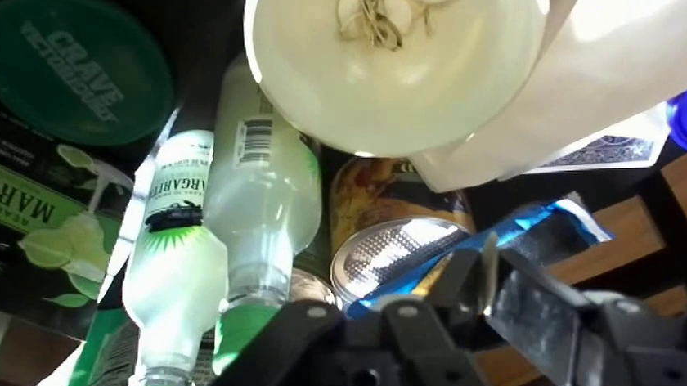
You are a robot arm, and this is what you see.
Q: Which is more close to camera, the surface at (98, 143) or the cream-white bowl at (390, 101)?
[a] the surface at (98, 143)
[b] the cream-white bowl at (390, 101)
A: b
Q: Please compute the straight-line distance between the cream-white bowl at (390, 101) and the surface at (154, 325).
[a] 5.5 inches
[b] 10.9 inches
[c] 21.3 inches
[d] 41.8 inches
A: a
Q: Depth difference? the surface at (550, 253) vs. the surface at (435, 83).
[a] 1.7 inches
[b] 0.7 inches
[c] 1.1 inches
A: a
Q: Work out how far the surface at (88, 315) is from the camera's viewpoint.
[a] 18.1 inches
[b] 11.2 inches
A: b
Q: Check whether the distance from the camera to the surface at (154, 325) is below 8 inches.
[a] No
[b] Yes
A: a
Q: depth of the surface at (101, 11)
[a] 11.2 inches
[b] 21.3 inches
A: a
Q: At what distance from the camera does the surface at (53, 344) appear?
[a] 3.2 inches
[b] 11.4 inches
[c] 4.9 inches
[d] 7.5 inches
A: b
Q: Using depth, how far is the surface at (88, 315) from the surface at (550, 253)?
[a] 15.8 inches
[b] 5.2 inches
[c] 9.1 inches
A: c
